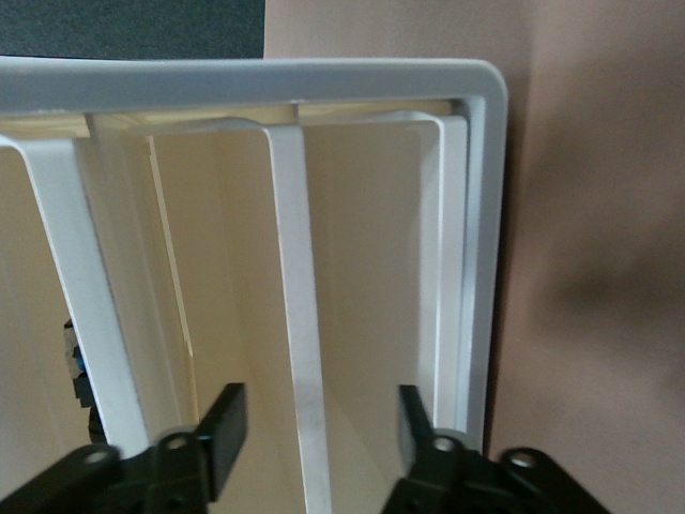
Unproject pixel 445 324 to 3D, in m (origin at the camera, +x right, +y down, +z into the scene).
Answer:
(0.044, 0.028, 0.184)

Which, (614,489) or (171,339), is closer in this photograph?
(614,489)

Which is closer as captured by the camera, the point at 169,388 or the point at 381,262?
the point at 169,388

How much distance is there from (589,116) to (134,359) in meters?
0.172

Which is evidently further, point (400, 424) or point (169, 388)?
point (169, 388)

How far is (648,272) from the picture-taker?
0.411ft

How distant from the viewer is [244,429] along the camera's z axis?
0.159 metres

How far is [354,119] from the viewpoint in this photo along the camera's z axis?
148 mm

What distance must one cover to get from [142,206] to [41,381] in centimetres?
12.8

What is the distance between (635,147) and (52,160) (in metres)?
0.167

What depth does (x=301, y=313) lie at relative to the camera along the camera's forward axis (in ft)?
0.496

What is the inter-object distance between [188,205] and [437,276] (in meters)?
0.377

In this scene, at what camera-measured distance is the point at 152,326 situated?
17.1 cm

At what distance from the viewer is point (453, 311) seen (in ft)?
0.601

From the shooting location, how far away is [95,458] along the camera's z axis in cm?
10.5

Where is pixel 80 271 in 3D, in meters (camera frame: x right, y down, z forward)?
(-0.077, 0.003, 0.120)

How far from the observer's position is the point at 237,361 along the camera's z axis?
1.712 feet

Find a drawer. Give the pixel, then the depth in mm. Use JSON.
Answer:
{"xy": [294, 278], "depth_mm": 147}
